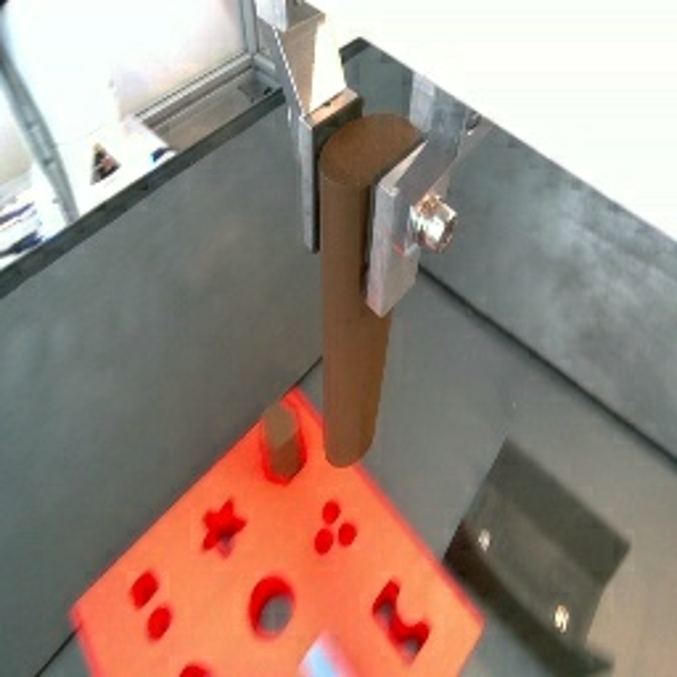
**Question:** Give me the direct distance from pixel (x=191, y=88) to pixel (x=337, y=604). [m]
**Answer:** 0.810 m.

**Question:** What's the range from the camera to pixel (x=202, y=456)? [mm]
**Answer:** 419 mm.

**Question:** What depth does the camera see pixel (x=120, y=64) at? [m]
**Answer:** 0.744 m.

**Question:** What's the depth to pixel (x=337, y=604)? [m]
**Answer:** 0.325 m.

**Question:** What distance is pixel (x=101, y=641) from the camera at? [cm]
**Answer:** 31.5 cm.

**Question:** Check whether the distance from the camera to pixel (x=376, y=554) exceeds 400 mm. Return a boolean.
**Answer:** False

